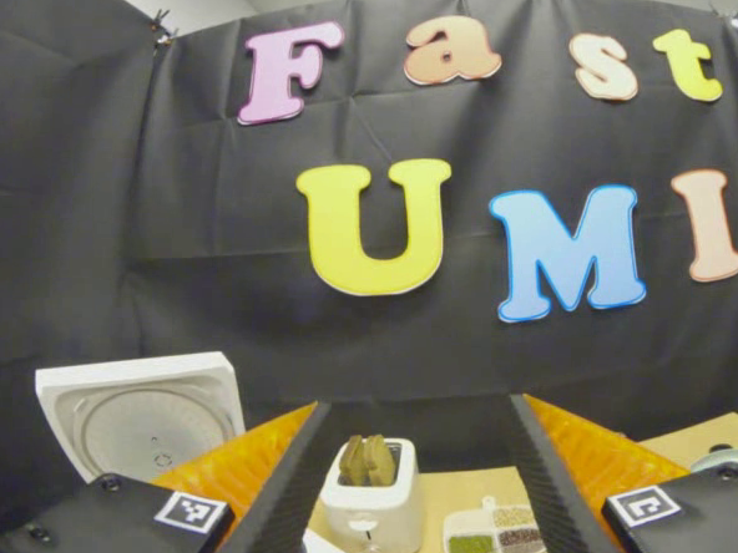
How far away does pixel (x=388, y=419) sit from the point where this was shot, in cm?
About 90.3 cm.
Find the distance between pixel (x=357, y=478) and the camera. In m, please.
About 0.581 m from the camera.
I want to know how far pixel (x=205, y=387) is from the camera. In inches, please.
Roughly 18.1 in.
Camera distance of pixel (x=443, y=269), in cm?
Looks like 86.4 cm.
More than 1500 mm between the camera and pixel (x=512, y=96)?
no
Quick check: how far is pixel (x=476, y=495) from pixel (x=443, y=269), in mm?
It comes to 575 mm.
